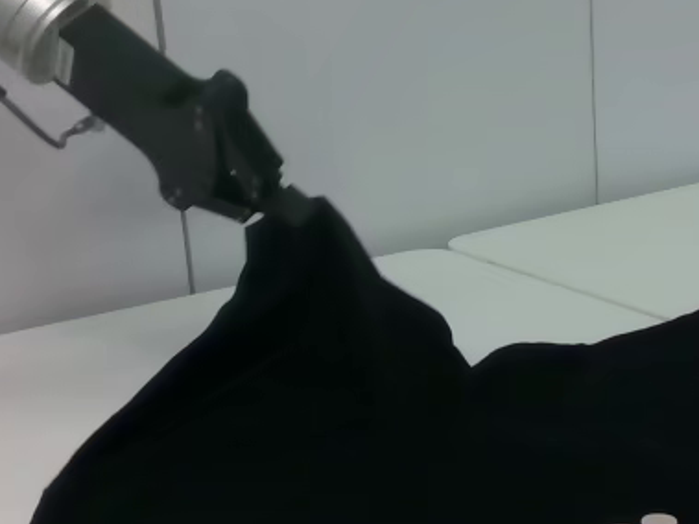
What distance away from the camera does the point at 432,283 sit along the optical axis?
801 millimetres

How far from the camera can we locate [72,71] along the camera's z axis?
576 millimetres

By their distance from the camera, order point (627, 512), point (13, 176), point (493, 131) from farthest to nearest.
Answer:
point (493, 131) > point (13, 176) > point (627, 512)

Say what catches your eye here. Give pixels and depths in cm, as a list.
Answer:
- shirt (668, 454): 48.8 cm

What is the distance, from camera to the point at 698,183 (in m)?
1.046

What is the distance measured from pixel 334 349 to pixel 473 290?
21.3 centimetres

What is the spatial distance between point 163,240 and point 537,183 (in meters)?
0.335

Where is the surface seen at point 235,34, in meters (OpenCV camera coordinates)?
(-0.084, -0.168, 0.825)

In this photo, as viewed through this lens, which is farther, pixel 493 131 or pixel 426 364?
pixel 493 131

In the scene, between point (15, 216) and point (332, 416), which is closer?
point (332, 416)

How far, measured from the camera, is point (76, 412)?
625 millimetres

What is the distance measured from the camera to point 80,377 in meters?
0.683

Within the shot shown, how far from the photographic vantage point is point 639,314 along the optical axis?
69.0 centimetres

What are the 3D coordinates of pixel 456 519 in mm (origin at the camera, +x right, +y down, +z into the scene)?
(43, 103, 452)

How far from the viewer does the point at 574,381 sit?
1.897 ft

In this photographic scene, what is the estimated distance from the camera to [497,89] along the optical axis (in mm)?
933

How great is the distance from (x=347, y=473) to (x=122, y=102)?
0.721ft

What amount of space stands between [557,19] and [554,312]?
33.7 centimetres
